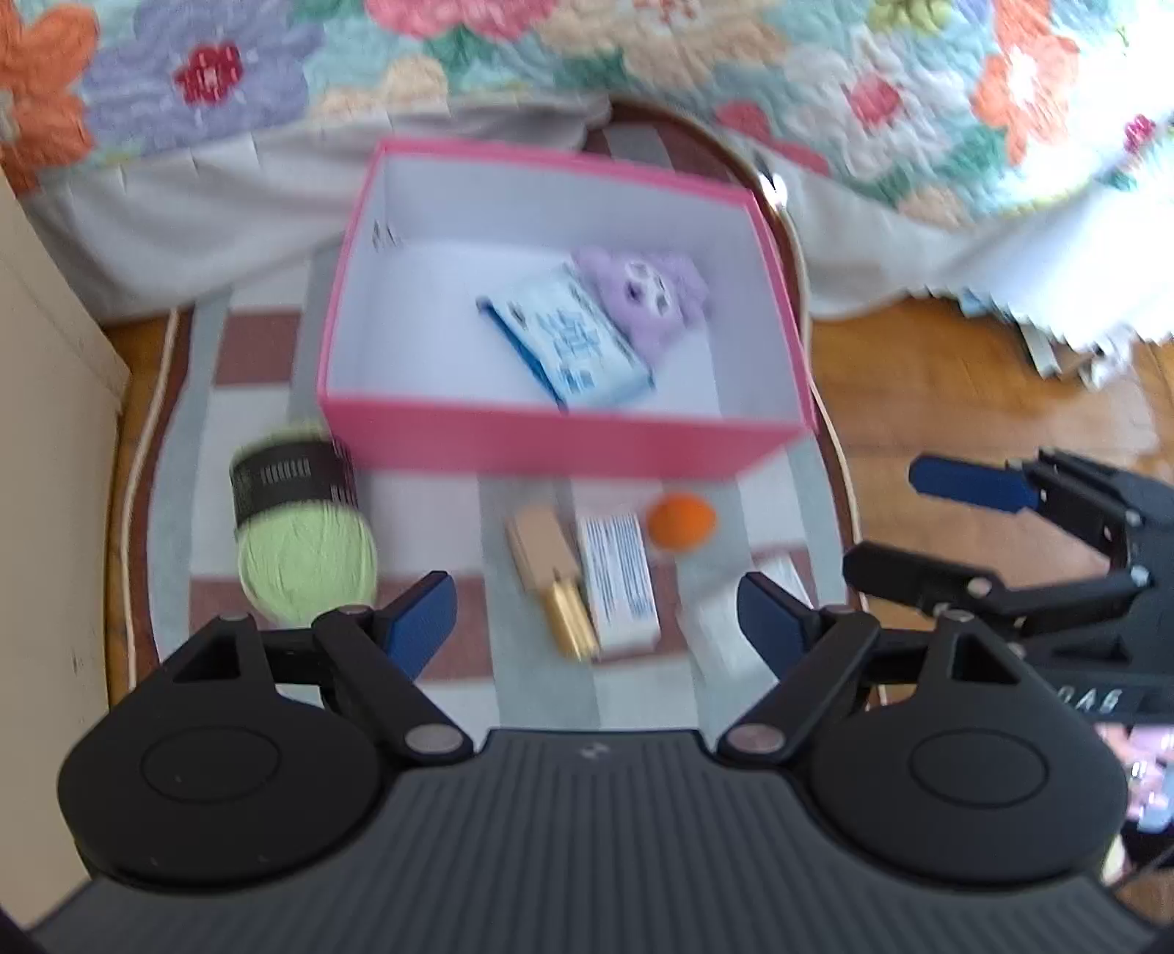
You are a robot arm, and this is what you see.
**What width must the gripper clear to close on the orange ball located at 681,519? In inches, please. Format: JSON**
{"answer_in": 2.0}

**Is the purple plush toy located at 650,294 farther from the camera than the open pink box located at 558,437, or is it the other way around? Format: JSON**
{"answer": "purple plush toy"}

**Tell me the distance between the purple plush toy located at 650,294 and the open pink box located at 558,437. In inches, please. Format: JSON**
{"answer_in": 6.5}

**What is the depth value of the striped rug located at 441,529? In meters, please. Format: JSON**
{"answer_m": 0.338}

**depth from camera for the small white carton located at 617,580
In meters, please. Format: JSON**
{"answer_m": 0.334}

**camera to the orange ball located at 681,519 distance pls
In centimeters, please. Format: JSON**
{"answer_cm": 35.1}

